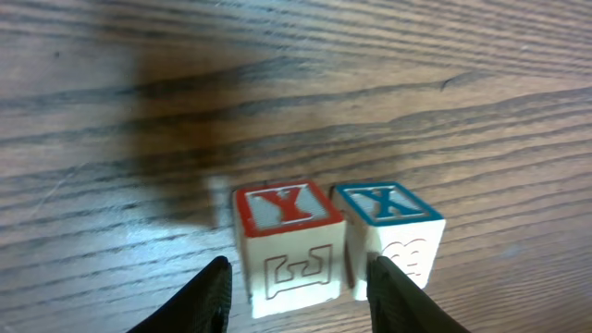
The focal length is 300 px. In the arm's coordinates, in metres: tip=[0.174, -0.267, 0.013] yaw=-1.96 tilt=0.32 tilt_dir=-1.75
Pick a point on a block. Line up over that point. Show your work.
Block: at (289, 220)
Spot straight below the gripper: (294, 273)
Gap right in the image ≈ -0.002 m
Gap up in the image ≈ 0.020 m
Image right, in the arm's axes = (cos(yaw), sin(yaw)) = (cos(-1.96), sin(-1.96)) = (-0.379, -0.925)
Image up, in the arm's axes = (-sin(yaw), cos(yaw)) = (0.925, -0.379)
Move = gap right × image right + gap up × image up = -0.002 × (-0.379, -0.925) + 0.020 × (0.925, -0.379) = (0.019, -0.006) m
Target = tip + move = (0.174, -0.267) + (0.019, -0.006) = (0.193, -0.273) m
Distance to move = √(0.019² + (-0.006)²) = 0.01992 m
Already lined up (within 0.02 m)? 0.01992 < 0.02, so yes
